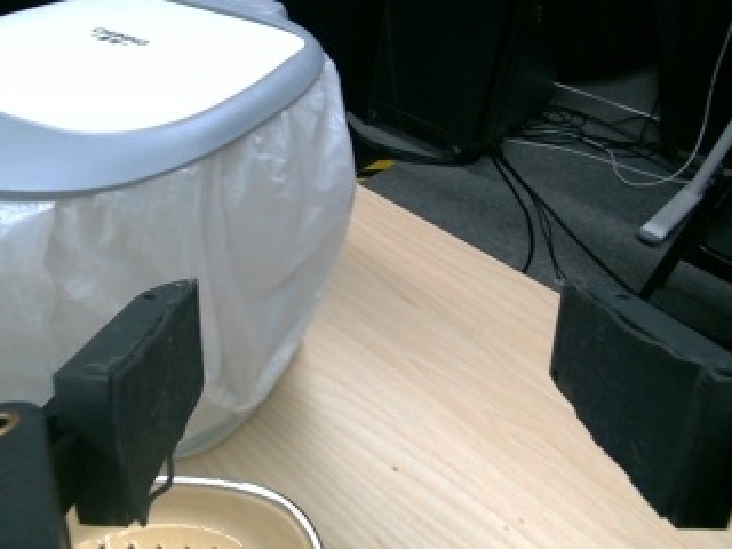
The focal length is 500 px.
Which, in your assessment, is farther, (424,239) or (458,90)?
(458,90)

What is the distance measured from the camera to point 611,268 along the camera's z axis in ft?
4.945

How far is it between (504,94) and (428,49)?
0.297m

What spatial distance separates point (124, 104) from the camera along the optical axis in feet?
0.645

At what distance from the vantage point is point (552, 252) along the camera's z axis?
5.035 feet

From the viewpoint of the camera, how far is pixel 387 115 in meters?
1.898

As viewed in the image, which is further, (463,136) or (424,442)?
(463,136)

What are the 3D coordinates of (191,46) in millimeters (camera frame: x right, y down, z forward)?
(-86, -112, 238)

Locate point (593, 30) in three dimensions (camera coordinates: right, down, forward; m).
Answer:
(0.888, -0.955, 1.997)

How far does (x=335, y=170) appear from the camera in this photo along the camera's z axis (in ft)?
0.877

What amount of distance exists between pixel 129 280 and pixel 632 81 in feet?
7.543

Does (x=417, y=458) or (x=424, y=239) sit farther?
(x=424, y=239)

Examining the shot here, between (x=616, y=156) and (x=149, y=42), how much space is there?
207.6 centimetres

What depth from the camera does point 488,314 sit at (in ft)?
1.566

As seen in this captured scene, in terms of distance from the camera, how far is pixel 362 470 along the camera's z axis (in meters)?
0.356

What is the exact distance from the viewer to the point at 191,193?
0.644 ft

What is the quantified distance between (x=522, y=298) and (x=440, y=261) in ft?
0.290

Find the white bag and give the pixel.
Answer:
[197,271]
